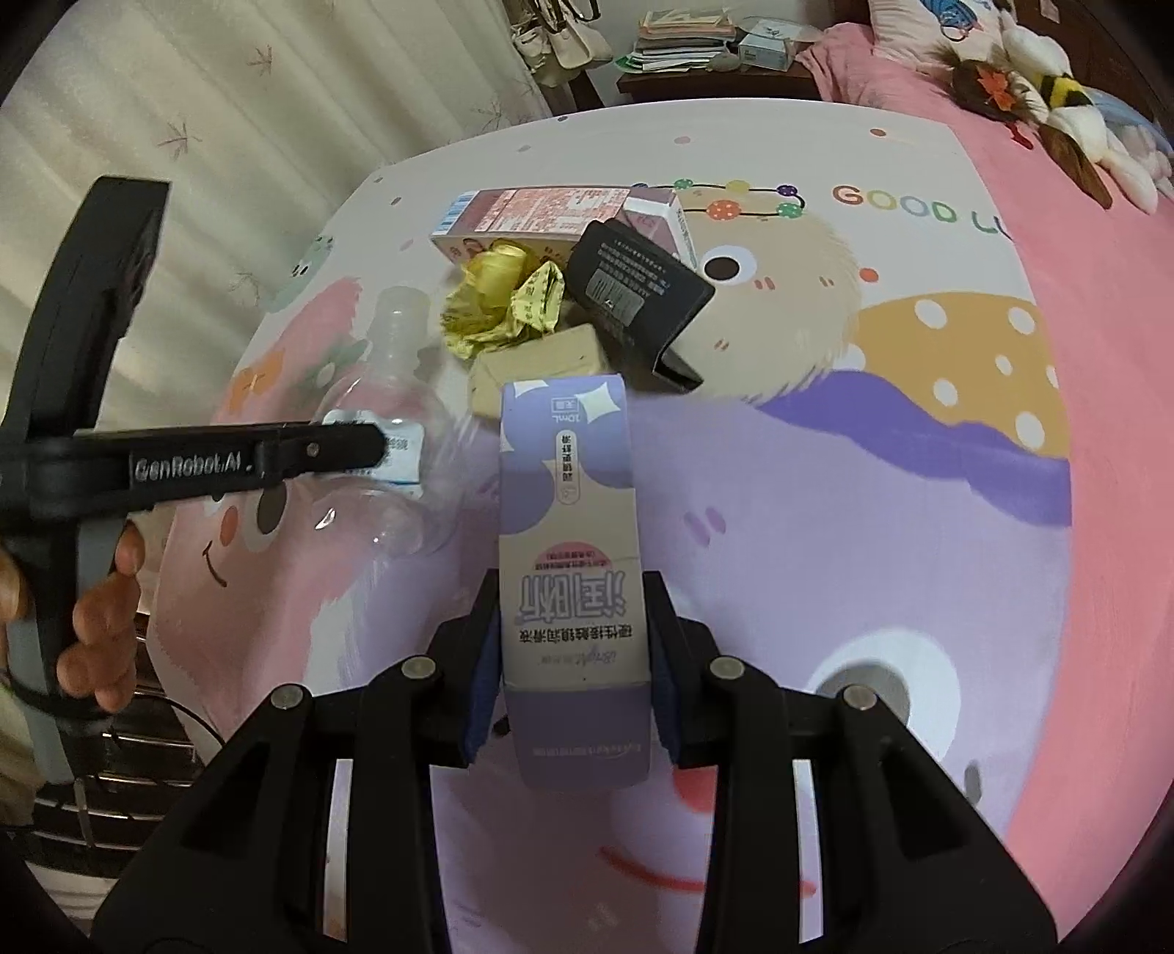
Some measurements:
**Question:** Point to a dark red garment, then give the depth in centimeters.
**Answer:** I can't find the dark red garment in this picture.

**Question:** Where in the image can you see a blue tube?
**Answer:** The camera can't see the blue tube from here.

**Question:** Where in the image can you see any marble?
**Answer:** I'd need a view that shows the marble, and this one doesn't.

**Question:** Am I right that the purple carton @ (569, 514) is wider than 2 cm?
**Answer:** Yep

